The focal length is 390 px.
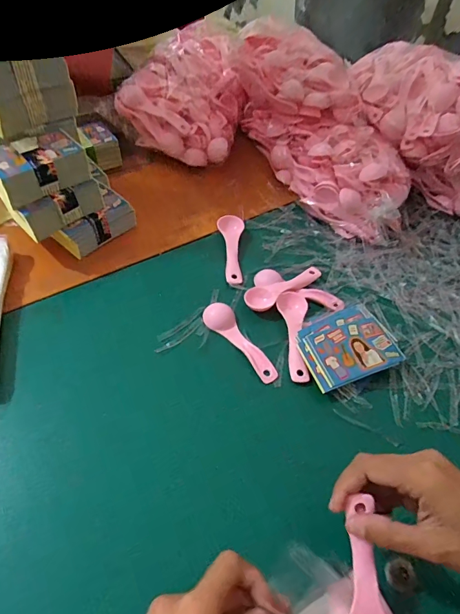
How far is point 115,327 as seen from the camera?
431mm

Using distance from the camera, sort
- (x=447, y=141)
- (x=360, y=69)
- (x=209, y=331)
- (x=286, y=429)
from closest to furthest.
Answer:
(x=286, y=429), (x=209, y=331), (x=447, y=141), (x=360, y=69)

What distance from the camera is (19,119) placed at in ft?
1.397

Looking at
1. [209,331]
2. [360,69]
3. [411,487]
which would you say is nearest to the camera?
[411,487]

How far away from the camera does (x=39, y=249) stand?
48.2 cm

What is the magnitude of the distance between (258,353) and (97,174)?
32.7 centimetres

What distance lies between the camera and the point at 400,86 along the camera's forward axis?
0.588 metres

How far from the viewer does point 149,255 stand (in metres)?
0.498

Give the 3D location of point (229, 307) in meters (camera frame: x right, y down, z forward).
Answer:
(-0.001, 0.001, 0.458)

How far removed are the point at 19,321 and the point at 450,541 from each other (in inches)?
16.51

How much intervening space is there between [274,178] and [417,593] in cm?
53.1

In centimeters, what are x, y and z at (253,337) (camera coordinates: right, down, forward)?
(2.7, 3.4, 44.3)

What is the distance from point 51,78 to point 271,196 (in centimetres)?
31.8

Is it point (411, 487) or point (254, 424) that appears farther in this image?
point (254, 424)

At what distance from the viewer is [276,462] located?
385 millimetres

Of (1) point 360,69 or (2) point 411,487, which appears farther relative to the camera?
(1) point 360,69

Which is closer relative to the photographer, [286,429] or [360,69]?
[286,429]

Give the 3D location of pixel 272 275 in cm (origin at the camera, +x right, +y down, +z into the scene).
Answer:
(5.4, -4.0, 49.7)

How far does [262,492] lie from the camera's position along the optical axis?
0.378 meters

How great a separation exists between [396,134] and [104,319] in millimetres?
494

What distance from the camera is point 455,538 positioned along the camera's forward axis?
0.776ft

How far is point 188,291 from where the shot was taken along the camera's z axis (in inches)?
18.67

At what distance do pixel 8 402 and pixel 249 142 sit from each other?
0.533 m
